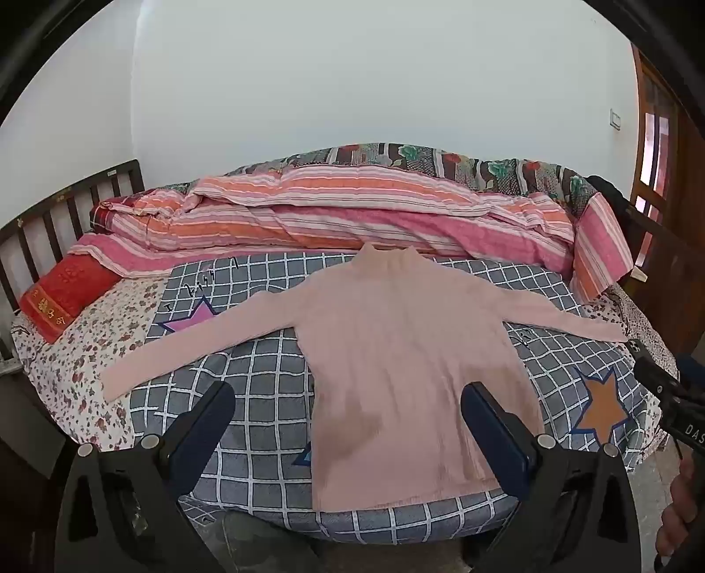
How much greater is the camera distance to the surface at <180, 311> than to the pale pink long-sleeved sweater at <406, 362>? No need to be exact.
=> That's about 10 centimeters.
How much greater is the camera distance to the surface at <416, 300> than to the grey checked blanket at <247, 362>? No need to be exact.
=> That's about 12 centimeters.
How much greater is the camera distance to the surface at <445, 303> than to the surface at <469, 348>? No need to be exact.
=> That's about 11 centimeters.
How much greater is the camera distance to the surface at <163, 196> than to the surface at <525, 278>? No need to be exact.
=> That's about 10 centimeters.
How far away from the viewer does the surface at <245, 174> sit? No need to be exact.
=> 69 centimeters.
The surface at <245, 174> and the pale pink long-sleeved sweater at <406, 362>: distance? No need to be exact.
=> I'd say 68 centimeters.
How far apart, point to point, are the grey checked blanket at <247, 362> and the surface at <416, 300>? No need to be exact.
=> Best guess: 33 centimeters.
